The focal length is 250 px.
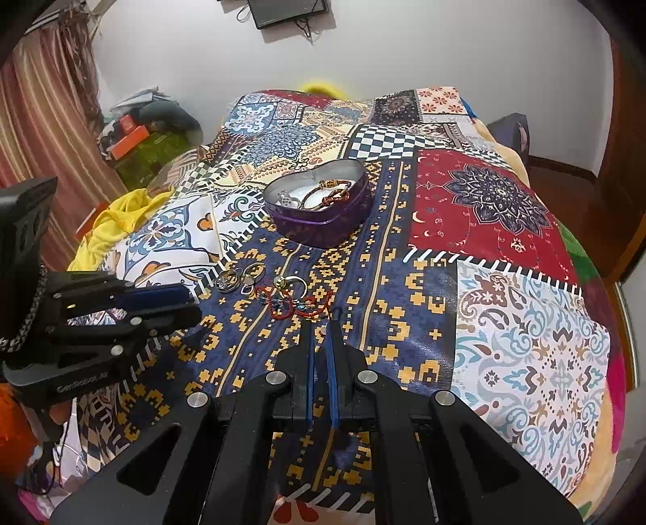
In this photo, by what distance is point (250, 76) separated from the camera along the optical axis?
1150 mm

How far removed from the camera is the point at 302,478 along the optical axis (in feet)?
0.281

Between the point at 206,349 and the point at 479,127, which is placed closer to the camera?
the point at 206,349

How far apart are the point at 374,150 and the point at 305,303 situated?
241 mm

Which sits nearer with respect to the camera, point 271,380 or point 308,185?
point 271,380

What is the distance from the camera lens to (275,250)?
0.211 m

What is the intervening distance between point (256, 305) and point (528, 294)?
18.5 centimetres

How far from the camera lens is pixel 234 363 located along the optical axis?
13.8 centimetres

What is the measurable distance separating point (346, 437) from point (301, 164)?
0.993 feet

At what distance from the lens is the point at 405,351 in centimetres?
12.1

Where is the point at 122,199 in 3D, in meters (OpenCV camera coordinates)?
(-0.598, -0.211, 0.585)

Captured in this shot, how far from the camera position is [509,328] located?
0.103 metres

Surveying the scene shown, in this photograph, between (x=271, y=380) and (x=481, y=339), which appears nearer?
(x=271, y=380)

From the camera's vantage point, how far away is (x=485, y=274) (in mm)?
129

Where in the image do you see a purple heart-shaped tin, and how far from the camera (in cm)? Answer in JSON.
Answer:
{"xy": [323, 226], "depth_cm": 18.3}

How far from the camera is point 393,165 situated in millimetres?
259

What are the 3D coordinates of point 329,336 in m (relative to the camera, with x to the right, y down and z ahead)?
(0.007, 0.030, 0.107)

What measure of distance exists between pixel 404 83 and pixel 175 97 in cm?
153.3

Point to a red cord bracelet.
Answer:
(299, 305)
